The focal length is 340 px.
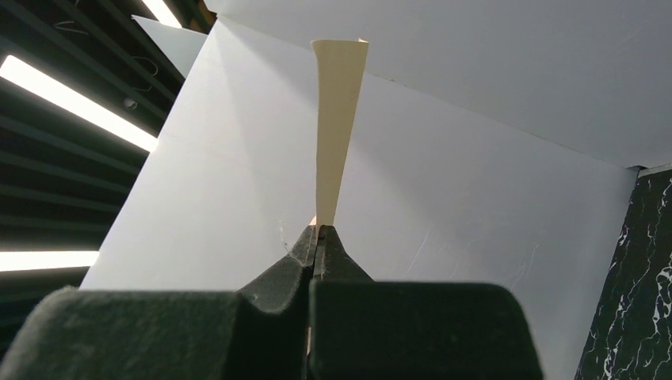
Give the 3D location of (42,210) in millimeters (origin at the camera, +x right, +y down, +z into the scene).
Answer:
(-1659, 98, 1915)

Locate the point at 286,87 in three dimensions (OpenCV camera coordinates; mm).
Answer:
(-110, -233, 753)

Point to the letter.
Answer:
[337,127]

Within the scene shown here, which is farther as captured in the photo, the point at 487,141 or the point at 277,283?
the point at 487,141

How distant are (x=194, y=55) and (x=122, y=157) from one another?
173.9 cm

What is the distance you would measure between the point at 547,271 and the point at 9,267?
8.208ft

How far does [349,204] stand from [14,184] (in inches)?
75.98

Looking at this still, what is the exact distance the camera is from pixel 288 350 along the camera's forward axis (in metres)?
0.05

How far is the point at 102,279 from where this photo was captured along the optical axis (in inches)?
28.16

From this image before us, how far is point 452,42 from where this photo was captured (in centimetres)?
56.1

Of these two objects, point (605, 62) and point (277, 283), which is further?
point (605, 62)

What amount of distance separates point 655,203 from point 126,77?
2.52 meters

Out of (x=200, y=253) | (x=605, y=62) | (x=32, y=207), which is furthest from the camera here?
(x=32, y=207)

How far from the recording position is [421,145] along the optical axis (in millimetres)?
720

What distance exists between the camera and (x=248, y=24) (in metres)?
0.77

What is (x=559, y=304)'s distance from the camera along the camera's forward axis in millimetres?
661

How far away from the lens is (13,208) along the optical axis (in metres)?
1.76

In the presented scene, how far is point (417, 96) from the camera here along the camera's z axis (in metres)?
0.74
